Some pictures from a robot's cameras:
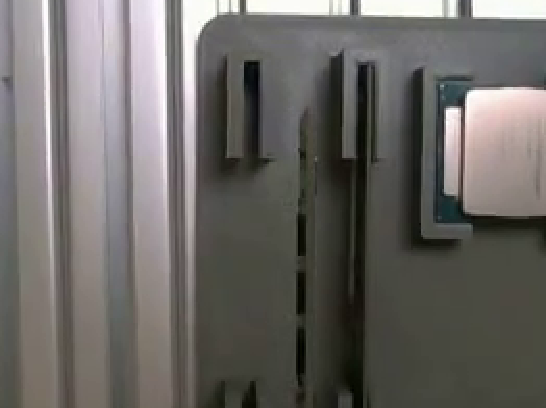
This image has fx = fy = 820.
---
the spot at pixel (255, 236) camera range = 11.0 inches
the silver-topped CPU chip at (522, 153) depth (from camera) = 10.7 inches
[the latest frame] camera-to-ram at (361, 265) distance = 11.0 inches
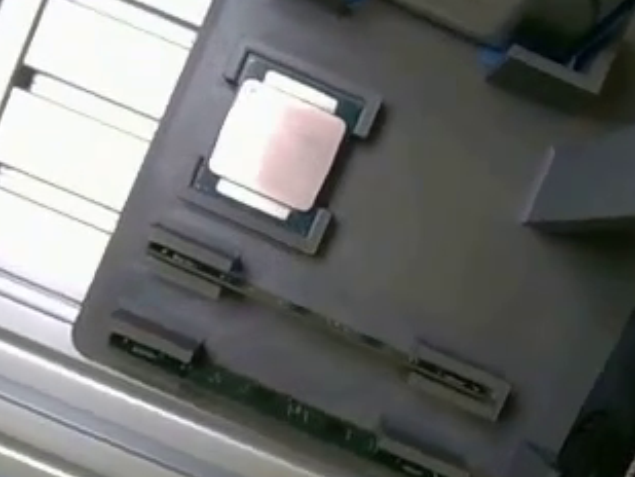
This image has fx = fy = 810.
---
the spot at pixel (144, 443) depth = 12.7 inches
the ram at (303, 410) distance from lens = 12.3 inches
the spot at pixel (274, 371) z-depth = 12.4 inches
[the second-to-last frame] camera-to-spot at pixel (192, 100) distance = 11.2 inches
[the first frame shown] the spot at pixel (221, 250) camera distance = 11.0 inches
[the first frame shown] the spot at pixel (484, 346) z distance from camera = 11.3 inches
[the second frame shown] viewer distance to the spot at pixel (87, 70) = 12.7 inches
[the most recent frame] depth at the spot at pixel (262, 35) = 12.4 inches
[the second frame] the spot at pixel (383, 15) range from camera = 12.4 inches
